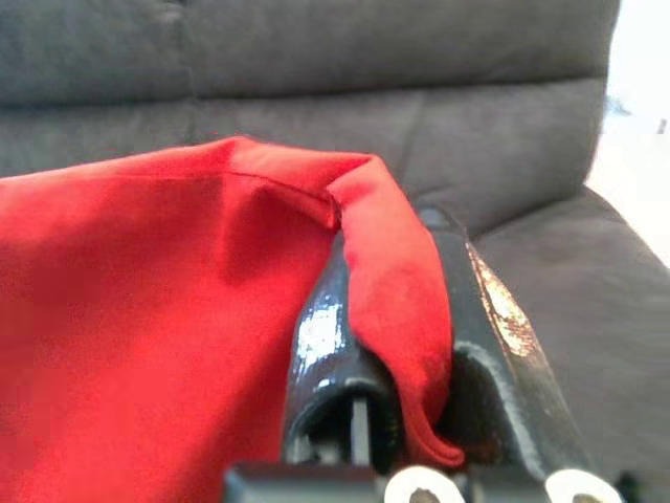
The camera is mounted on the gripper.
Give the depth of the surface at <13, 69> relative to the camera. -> The surface at <13, 69> sits about 724 millimeters away.
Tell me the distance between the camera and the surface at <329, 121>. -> Depth: 672 millimeters.
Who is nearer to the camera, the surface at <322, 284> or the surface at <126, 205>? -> The surface at <322, 284>, it seems.
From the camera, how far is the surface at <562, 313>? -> It's 475 millimeters away.
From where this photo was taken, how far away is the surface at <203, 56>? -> Its depth is about 678 millimeters.
